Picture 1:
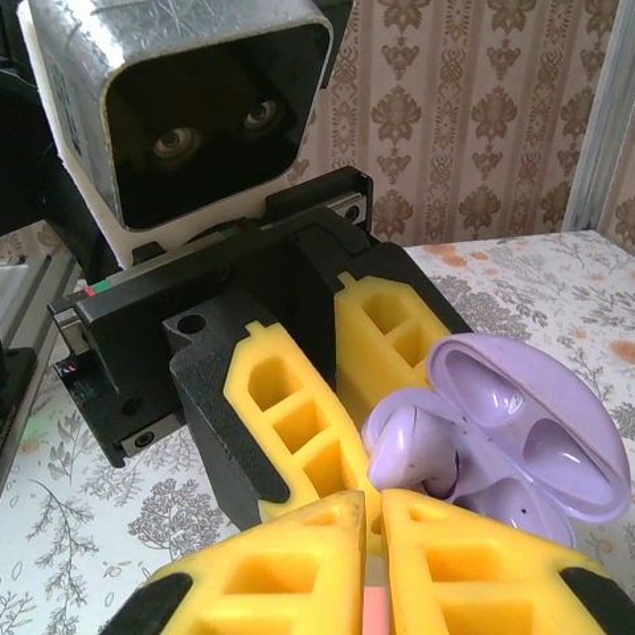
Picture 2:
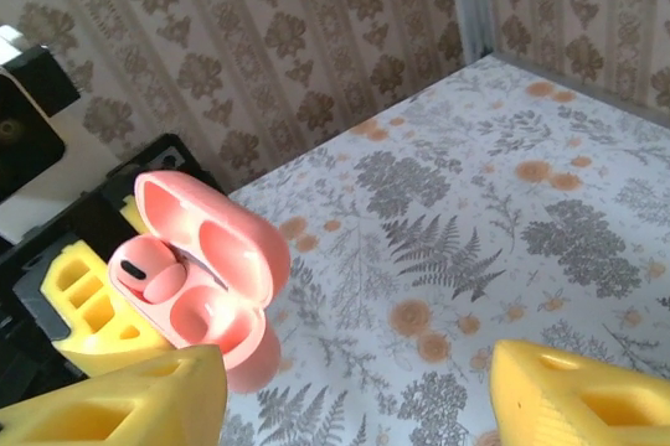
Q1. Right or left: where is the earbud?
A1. Left

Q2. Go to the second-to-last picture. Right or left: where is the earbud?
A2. Right

